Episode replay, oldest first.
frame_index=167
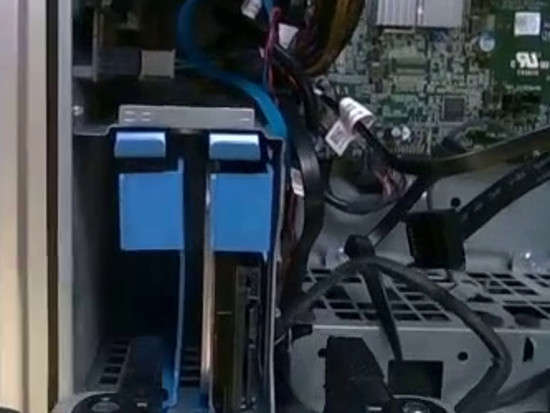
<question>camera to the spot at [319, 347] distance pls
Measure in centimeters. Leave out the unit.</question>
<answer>29.1</answer>
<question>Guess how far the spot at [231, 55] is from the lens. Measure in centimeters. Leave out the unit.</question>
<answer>27.6</answer>
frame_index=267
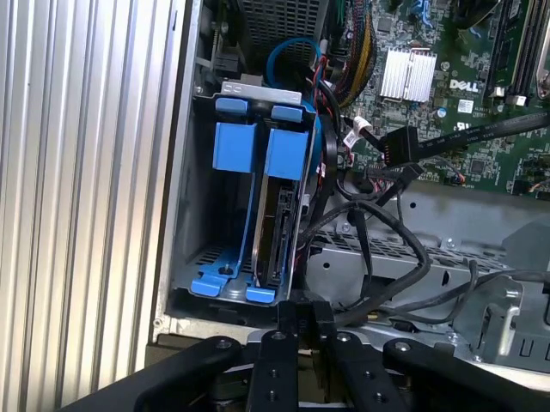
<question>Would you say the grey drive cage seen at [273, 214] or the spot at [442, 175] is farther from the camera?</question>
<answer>spot at [442, 175]</answer>
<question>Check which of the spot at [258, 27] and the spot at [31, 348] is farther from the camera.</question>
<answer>spot at [31, 348]</answer>
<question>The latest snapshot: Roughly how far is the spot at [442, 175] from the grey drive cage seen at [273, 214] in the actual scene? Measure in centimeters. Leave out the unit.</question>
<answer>20.4</answer>
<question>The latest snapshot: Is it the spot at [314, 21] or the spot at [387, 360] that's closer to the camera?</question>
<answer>spot at [387, 360]</answer>
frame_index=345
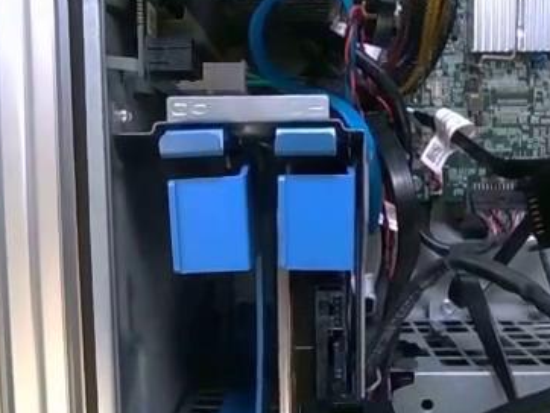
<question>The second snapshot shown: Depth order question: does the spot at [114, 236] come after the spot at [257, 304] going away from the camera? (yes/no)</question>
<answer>yes</answer>
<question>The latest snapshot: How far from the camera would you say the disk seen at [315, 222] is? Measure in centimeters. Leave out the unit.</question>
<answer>16.3</answer>
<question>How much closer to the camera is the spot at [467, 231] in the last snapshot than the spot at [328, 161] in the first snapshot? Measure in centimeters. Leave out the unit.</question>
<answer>6.1</answer>
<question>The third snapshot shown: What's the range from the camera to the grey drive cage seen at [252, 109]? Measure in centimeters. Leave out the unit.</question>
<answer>16.3</answer>
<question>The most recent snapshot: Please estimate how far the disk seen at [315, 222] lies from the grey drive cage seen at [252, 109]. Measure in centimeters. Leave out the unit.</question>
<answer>3.5</answer>
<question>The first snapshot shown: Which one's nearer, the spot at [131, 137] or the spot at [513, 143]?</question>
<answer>spot at [131, 137]</answer>
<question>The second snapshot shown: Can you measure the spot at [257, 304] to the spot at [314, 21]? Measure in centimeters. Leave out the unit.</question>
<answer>17.3</answer>
